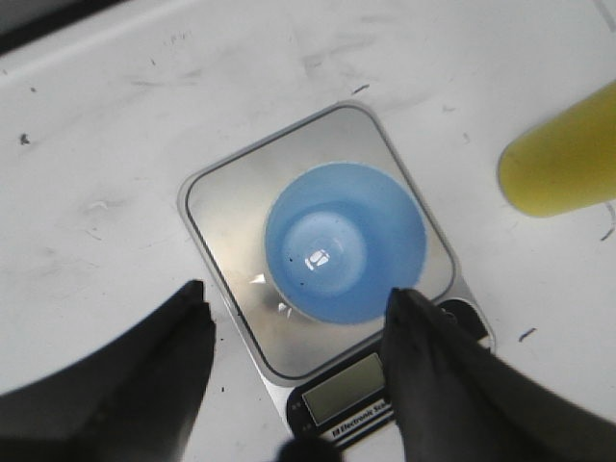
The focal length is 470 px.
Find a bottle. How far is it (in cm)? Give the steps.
Pixel: (556, 170)
Edges: (549, 120), (597, 202)
Span in pixels = √((597 - 549)² + (202 - 120)²) = 95 px
Real span ≈ 5.9 cm
Distance = focal length · real span / span in pixels = 470 · 5.9 / 95 = 29.2 cm
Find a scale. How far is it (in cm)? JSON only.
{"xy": [318, 365], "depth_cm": 28.4}
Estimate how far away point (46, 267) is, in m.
0.313
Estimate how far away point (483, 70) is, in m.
0.372
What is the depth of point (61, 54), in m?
0.339
